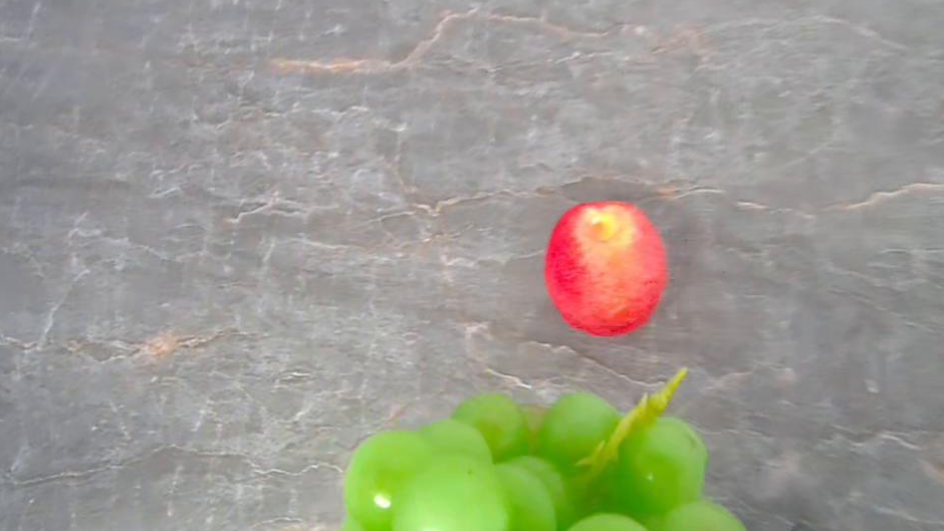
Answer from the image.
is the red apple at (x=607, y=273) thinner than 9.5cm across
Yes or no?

yes

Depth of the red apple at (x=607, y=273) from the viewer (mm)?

Estimated at 290mm.

